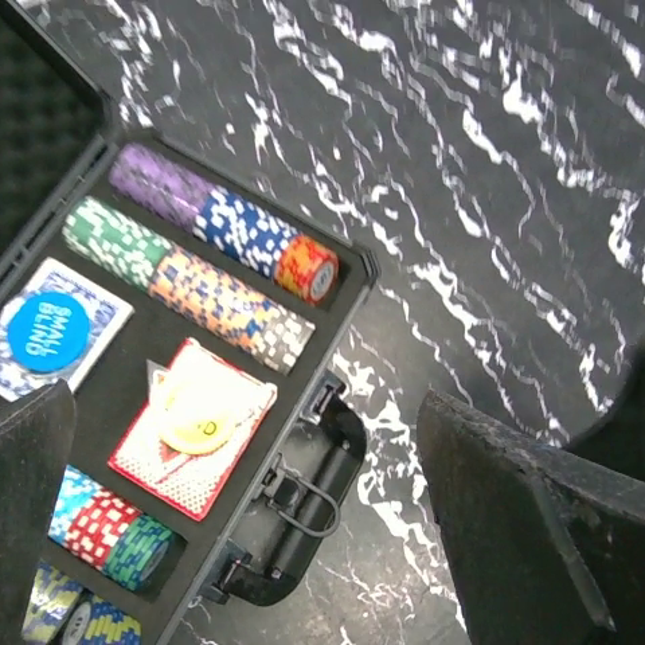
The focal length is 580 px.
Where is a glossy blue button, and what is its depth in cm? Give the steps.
Location: (49, 328)
Opposite edges: (18, 362), (78, 302)
Apparent size = √((78 − 18)² + (362 − 302)²) = 85 px
True size ≈ 5.0 cm
Distance from the camera = focal length × true size ÷ apparent size = 580 × 5.0 ÷ 85 = 34.1 cm
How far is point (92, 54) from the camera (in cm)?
49.3
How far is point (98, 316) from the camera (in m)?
0.369
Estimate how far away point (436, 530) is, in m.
0.401
